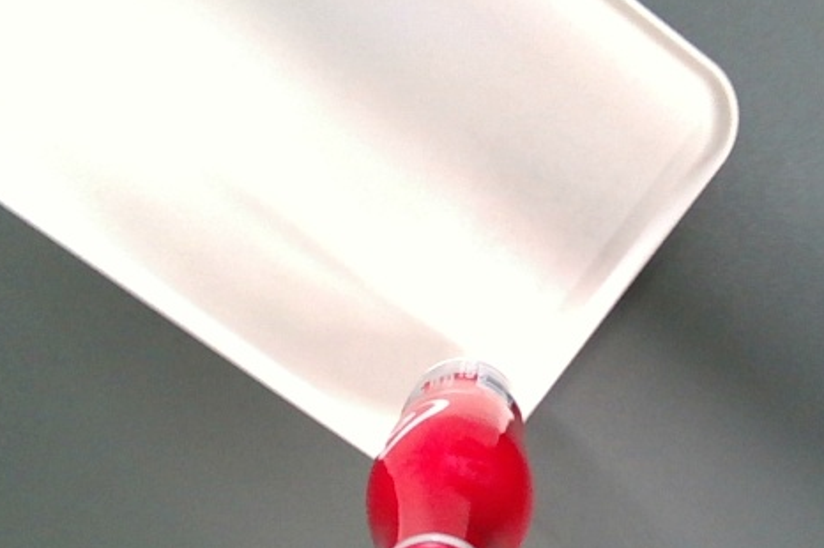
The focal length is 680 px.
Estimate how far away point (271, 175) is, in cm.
34.3
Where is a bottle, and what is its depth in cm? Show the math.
Position in the image: (451, 479)
Edges: (369, 526), (525, 530)
Size in pixels = sqrt((525 - 369)**2 + (530 - 526)**2) = 156 px
True size ~ 4.1 cm
Depth = focal length * true size / size in pixels = 680 * 4.1 / 156 = 17.9 cm
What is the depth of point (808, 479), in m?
0.376
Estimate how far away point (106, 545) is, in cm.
39.0
